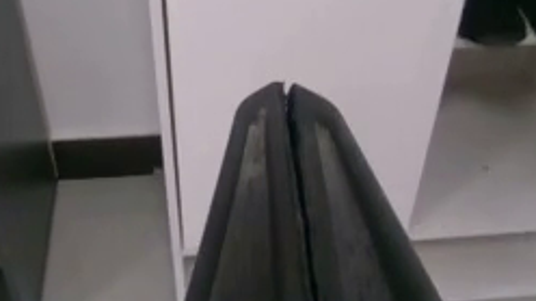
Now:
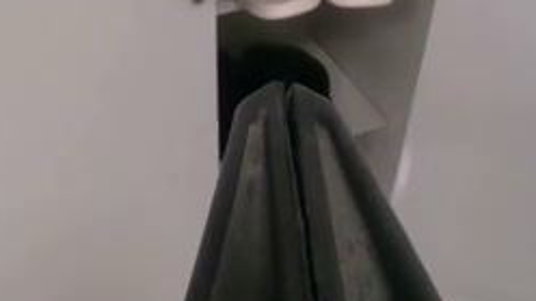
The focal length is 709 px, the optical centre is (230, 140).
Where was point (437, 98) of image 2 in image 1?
out of view
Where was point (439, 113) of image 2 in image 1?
out of view
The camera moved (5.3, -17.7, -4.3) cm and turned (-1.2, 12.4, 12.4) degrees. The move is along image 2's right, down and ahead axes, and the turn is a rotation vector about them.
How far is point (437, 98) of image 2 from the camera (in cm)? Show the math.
Match in image 1: out of view, so can't triangulate
Depth by eye ≈ 75.2 cm
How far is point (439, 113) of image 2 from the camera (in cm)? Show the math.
Match in image 1: out of view, so can't triangulate
Depth by eye ≈ 76.2 cm
